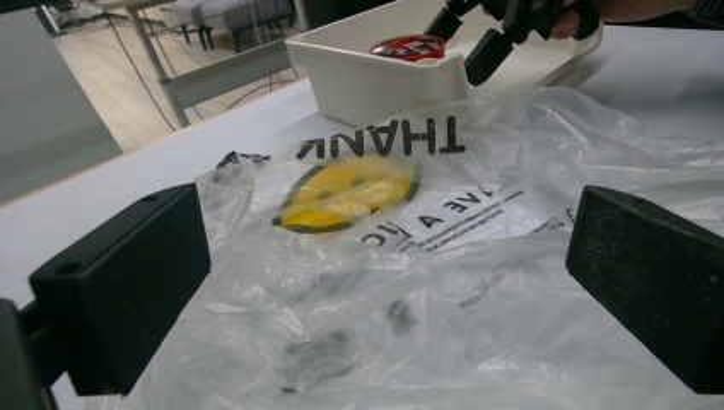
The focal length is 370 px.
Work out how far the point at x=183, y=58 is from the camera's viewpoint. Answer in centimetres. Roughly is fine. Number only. 276
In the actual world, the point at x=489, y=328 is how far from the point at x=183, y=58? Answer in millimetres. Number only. 3153
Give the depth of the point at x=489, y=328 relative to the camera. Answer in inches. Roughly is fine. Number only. 7
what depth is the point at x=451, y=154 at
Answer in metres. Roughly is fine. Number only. 0.27
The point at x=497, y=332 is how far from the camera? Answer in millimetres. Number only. 172
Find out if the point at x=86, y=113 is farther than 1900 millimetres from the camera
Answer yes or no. no
